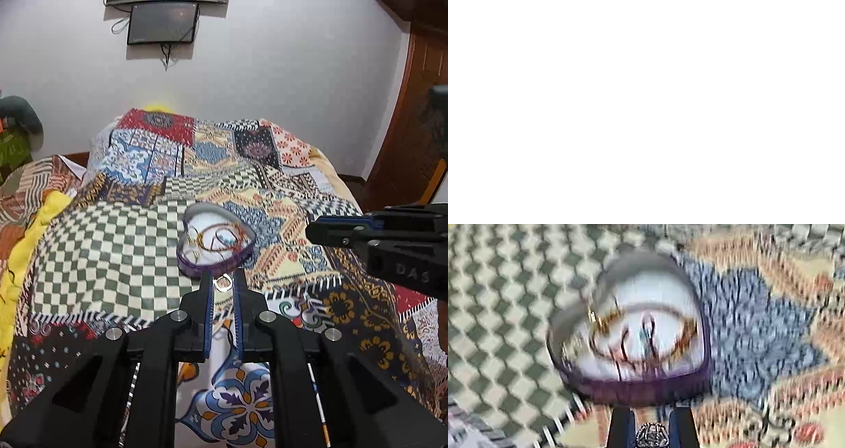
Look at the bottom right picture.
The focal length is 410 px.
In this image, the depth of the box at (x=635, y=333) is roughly 25 centimeters.
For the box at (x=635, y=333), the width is 10 centimeters.
